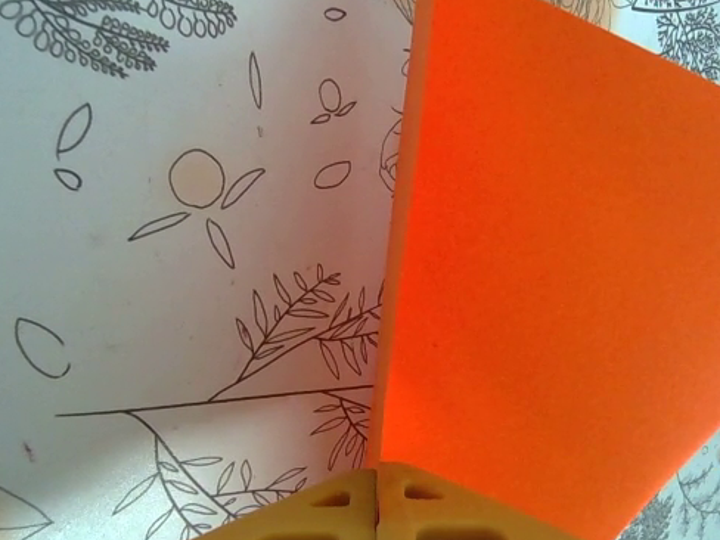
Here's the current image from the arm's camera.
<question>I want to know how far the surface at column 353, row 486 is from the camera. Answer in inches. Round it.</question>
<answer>3 inches</answer>
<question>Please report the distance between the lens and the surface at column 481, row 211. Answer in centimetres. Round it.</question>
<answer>11 centimetres</answer>
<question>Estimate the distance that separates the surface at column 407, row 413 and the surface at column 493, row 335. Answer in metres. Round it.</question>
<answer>0.02 metres</answer>
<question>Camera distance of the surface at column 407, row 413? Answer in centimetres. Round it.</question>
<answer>12 centimetres</answer>
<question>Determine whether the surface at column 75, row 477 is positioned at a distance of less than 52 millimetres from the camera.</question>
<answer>No</answer>
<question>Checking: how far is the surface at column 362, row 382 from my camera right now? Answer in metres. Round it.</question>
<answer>0.12 metres</answer>
